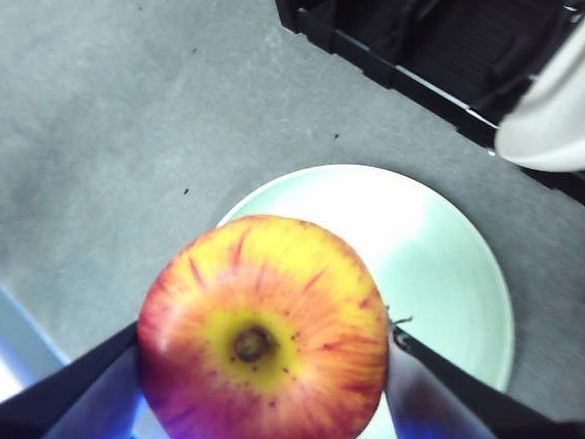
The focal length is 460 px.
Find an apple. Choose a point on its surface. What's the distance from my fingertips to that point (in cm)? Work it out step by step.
Where the fingertips would meet: pixel (265, 333), depth ≈ 13.4 cm
Apple: pixel (263, 322), depth ≈ 11.3 cm
Ahead = object depth - fingertip depth = 11.3 - 13.4 = -2.1 cm
Right of the fingertips ≈ 0.0 cm
Down from the fingertips ≈ -0.7 cm
Distance = √(ahead² + right² + down²) = √((-2.1)² + 0.0² + (-0.7)²) = 2.2 cm
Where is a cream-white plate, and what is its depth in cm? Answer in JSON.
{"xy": [436, 271], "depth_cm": 29.9}
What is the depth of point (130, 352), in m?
0.114
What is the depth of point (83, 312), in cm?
34.9
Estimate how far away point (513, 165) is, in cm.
31.1
